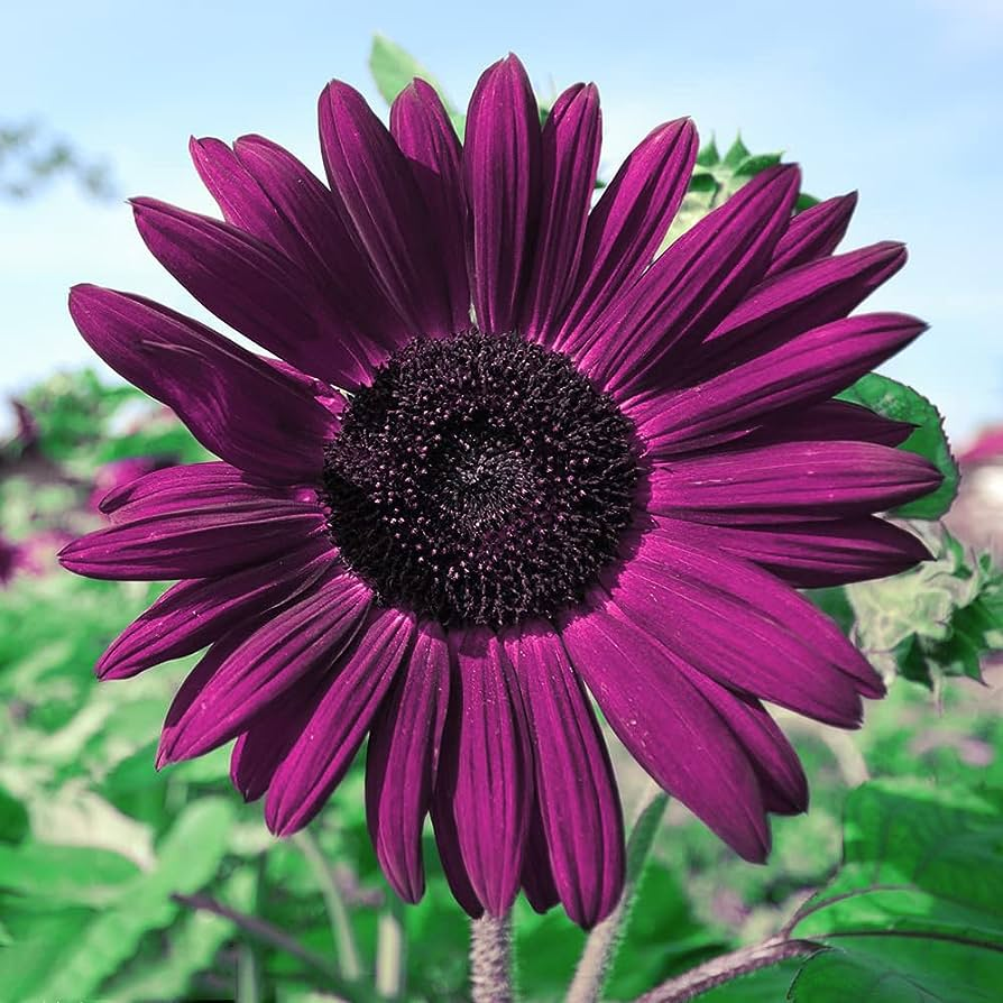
As far as I can tell, the magenta petal seen at <570, 778> is 28.9 cm from the camera.
Measured point to point, the magenta petal seen at <570, 778> and the flower disk florets seen at <480, 480> are 6.6 cm apart.
In the real scene, pixel <691, 782> and pixel <675, 580> are separated by 4.3 cm, point to point.
The distance of pixel <597, 250> from pixel <578, 128> is about 2.2 cm.
The flower disk florets seen at <480, 480> are at a depth of 33.2 cm.
The image puts pixel <578, 128> at a depth of 29.8 cm.
